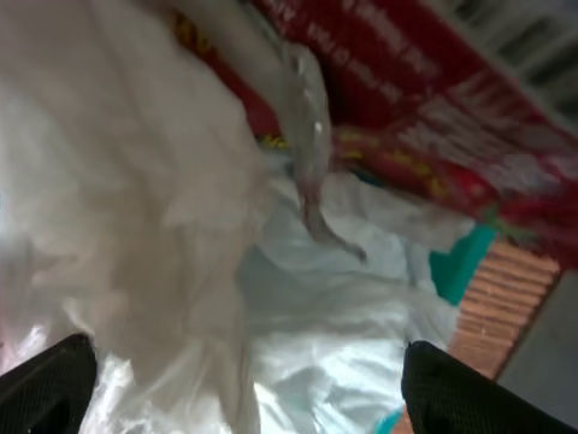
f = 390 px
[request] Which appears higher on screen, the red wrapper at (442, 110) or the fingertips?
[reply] the red wrapper at (442, 110)
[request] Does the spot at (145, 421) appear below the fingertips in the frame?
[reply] yes
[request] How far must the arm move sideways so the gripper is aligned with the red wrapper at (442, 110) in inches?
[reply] 0.9 inches to the right
